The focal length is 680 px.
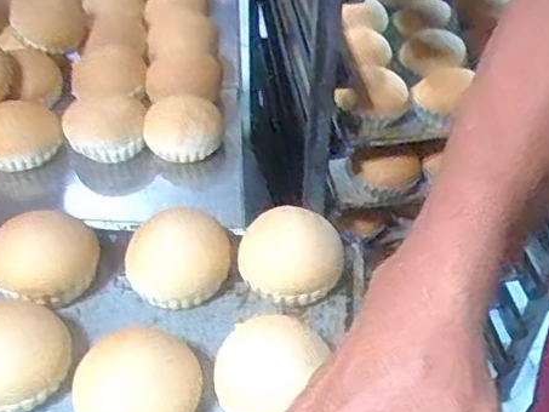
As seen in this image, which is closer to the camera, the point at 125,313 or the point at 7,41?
the point at 125,313

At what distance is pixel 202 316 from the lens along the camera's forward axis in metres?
0.573

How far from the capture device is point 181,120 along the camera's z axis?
0.716 meters

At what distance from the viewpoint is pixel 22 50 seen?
0.832 metres

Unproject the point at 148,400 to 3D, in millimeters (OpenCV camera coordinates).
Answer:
(-90, 138, 484)

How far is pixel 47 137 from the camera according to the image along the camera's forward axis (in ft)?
2.446

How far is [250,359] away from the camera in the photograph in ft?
1.623

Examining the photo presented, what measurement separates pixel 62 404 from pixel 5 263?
129mm

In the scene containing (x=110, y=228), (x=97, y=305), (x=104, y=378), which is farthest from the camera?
(x=110, y=228)

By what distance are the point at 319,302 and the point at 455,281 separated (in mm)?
309

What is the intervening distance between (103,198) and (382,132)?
0.353 meters

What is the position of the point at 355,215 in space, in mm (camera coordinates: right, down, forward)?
(112, 12, 943)

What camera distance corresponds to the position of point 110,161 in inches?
28.99

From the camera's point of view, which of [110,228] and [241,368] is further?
[110,228]

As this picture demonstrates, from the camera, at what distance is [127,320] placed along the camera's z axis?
591 mm

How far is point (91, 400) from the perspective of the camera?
478 millimetres

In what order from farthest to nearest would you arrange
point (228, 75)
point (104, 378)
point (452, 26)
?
point (452, 26)
point (228, 75)
point (104, 378)

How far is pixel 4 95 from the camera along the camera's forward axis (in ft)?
2.557

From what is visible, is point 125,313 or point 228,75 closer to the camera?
point 125,313

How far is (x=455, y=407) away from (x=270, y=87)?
4.090ft

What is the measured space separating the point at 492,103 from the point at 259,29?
1402 mm

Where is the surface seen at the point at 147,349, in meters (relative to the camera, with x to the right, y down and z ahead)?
(-0.094, 0.106, 0.504)

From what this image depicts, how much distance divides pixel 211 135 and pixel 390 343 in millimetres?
500
